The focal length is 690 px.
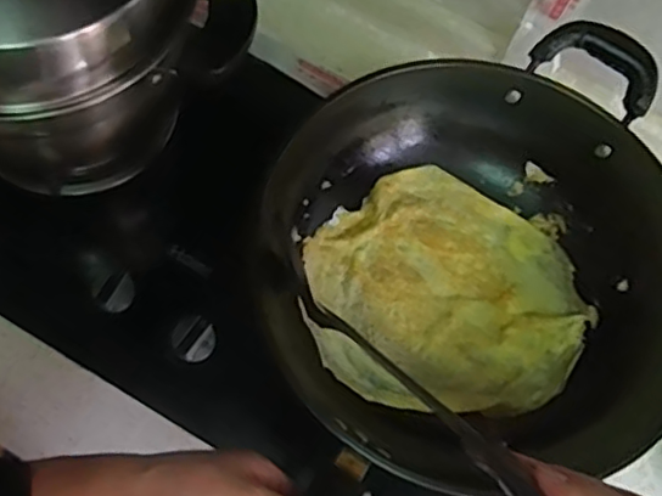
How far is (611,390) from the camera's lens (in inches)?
22.41

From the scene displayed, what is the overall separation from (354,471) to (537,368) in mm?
219

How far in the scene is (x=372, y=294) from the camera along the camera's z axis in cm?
63.5

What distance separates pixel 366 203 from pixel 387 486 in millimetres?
258

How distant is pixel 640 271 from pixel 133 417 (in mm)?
461

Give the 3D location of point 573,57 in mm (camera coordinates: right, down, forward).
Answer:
(233, -187, 731)

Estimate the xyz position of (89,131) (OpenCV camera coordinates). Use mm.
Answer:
(-192, -93, 530)

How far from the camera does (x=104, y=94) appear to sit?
48.2cm

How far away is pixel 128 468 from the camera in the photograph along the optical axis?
0.409 m

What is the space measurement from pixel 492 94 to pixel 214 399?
1.502ft

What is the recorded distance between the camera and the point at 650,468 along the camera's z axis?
0.707 meters

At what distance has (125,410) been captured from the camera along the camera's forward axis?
2.063 feet

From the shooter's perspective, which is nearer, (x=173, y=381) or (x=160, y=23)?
(x=160, y=23)

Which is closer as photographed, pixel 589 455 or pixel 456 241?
pixel 589 455

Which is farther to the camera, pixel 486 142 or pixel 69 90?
pixel 486 142

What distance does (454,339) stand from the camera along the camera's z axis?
2.082 feet

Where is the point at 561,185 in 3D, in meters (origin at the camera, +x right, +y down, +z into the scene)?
(0.205, -0.057, 0.673)

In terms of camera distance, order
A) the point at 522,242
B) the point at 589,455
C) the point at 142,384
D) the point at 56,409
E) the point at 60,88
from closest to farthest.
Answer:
1. the point at 60,88
2. the point at 589,455
3. the point at 56,409
4. the point at 522,242
5. the point at 142,384

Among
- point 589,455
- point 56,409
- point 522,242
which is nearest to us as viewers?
point 589,455

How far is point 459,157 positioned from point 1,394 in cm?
47.7

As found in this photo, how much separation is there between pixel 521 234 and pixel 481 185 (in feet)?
0.189

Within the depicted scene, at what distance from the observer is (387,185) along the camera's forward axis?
664 millimetres

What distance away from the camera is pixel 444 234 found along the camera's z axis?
666 mm
